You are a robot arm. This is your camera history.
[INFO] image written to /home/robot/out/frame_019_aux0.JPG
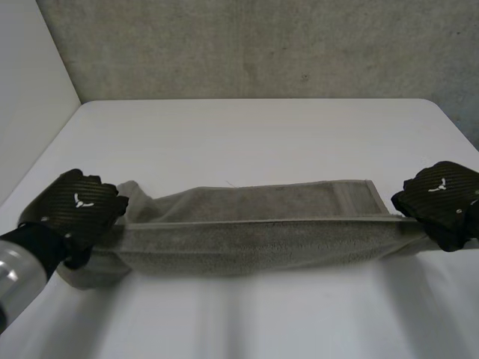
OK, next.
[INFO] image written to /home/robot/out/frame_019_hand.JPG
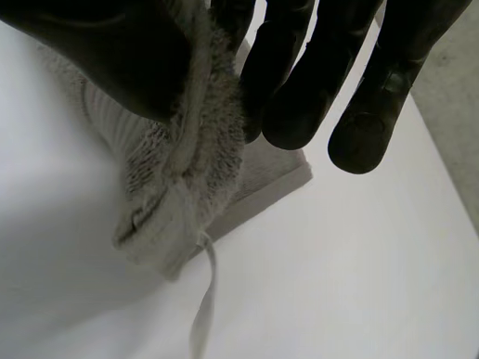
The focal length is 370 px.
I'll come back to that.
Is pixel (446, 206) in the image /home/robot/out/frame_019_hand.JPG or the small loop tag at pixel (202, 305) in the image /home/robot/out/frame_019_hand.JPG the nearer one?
small loop tag at pixel (202, 305) in the image /home/robot/out/frame_019_hand.JPG

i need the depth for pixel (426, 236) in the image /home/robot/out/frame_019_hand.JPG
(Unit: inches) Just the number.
21.3

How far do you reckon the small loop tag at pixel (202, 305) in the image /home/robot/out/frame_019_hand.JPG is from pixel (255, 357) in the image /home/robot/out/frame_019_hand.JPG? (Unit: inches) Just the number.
2.4

